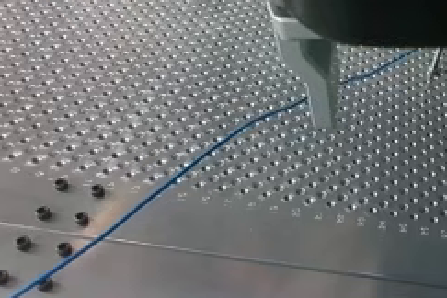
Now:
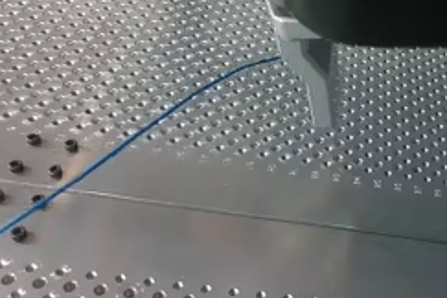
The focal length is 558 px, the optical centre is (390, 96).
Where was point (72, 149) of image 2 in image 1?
[98, 195]
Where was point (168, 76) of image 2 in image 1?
[194, 118]
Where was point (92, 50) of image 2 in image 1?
[121, 92]
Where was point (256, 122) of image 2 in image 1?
[281, 164]
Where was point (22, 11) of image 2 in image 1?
[54, 55]
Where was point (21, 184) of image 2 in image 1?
[47, 232]
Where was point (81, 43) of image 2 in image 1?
[110, 85]
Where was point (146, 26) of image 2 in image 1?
[173, 67]
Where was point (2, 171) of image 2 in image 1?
[29, 219]
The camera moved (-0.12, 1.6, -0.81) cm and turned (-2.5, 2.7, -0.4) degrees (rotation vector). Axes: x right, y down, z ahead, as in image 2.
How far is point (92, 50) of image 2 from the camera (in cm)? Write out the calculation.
Match in image 1: (121, 92)
Lens distortion: small
Corrected for the turn = (121, 92) rotated by (2.5, -2.7, 0.4) degrees = (88, 65)
Parallax in y = 65 - 50 = 15 px
Pixels from centre = 65 - 96 = -31 px
Depth = (focal length * move down - pixels from centre * move ahead) / parallax = (558 * 1.6 - (-31) * (-0.81)) / 15 = (892.8 - 25.11) / 15 = 867.69 / 15 = 57.8 cm
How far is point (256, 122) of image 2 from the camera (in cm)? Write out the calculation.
Match in image 1: (281, 164)
Lens distortion: small
Corrected for the turn = (281, 164) rotated by (2.5, -2.7, 0.4) degrees = (254, 139)
Parallax in y = 139 - 122 = 17 px
Pixels from centre = 139 - 96 = 43 px
Depth = (focal length * move down - pixels from centre * move ahead) / parallax = (558 * 1.6 - 43 * (-0.81)) / 17 = (892.8 - (-34.83)) / 17 = 927.63 / 17 = 54.6 cm
